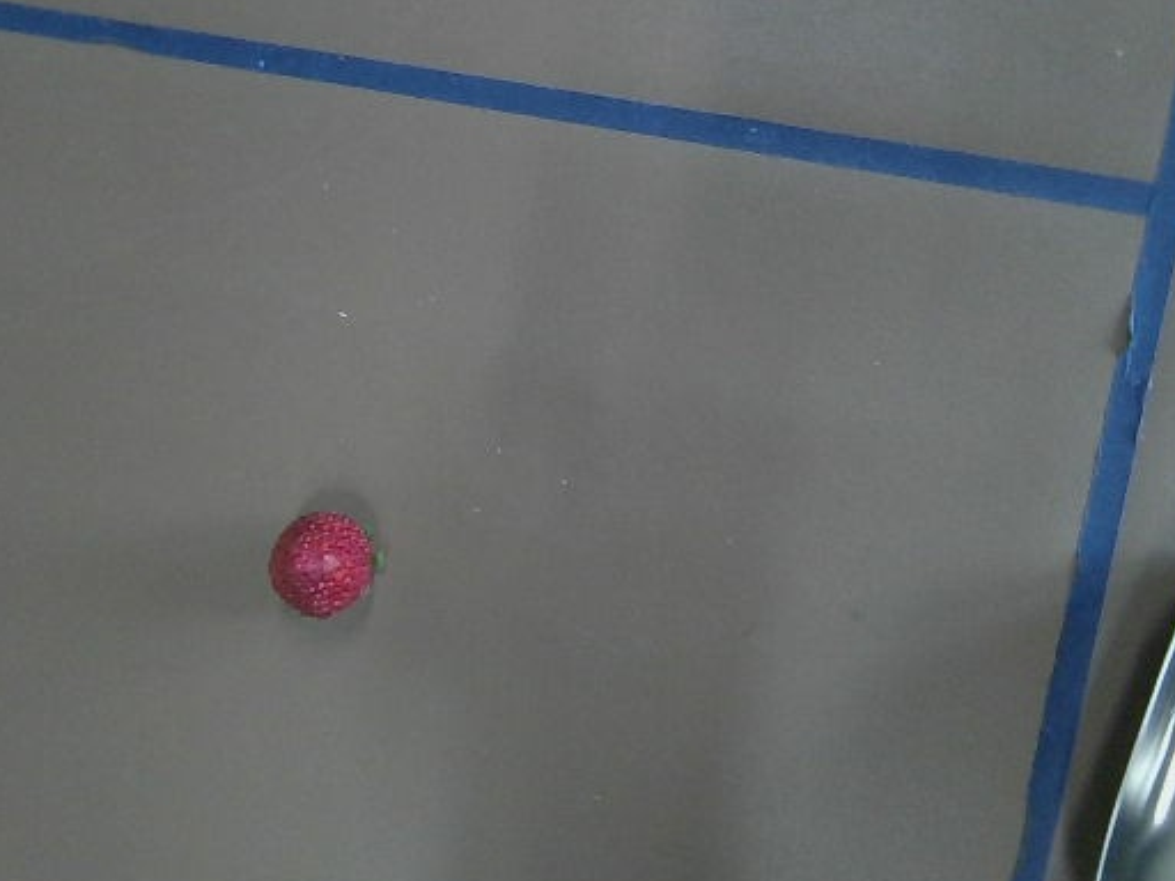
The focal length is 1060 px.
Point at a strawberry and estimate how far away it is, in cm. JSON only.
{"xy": [324, 563], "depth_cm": 31.6}
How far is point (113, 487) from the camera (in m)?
0.354
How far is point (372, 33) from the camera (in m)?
0.346
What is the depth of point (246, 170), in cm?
35.1
